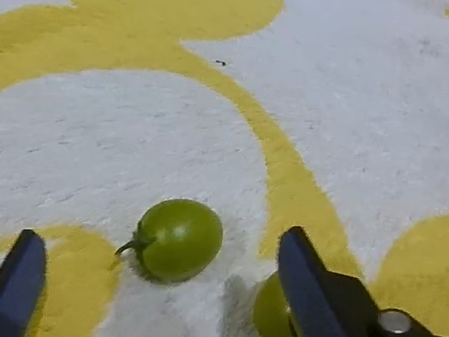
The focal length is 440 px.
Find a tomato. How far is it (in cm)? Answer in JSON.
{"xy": [175, 242], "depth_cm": 14.0}
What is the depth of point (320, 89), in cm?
21.7
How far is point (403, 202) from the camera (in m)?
0.176
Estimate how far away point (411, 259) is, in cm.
15.8
